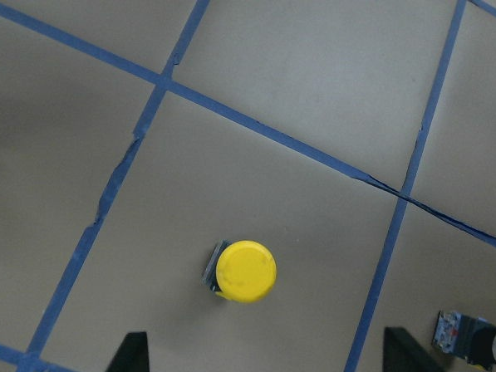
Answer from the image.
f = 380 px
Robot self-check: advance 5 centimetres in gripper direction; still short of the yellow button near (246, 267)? Yep
